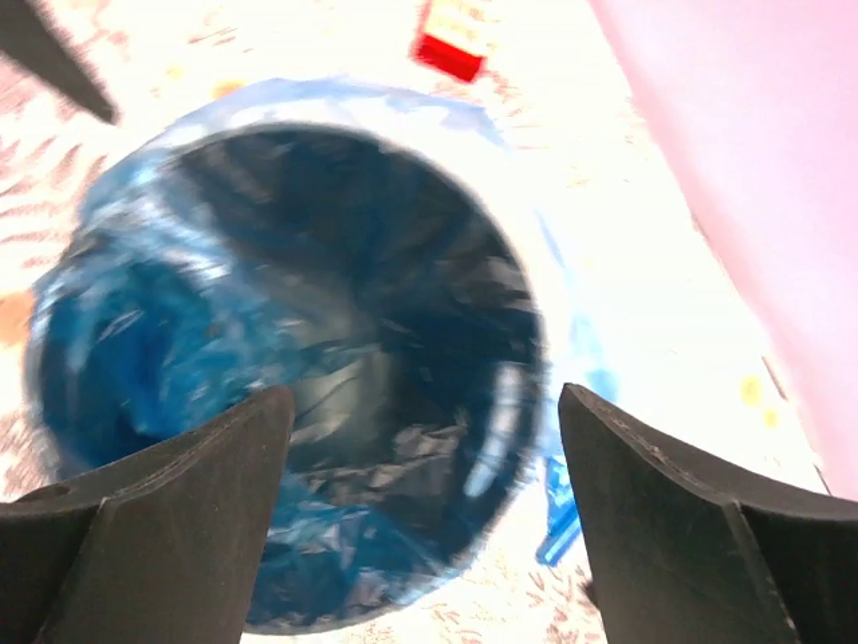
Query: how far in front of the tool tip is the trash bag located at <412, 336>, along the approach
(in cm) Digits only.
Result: 9.1
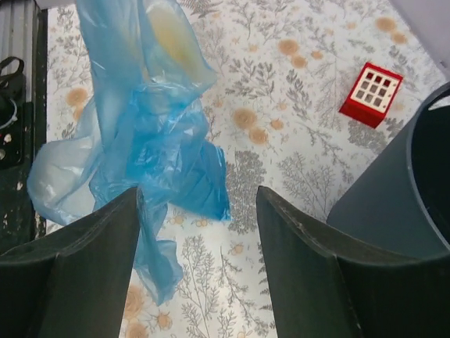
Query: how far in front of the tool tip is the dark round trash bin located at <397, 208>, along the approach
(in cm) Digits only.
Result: 3.4
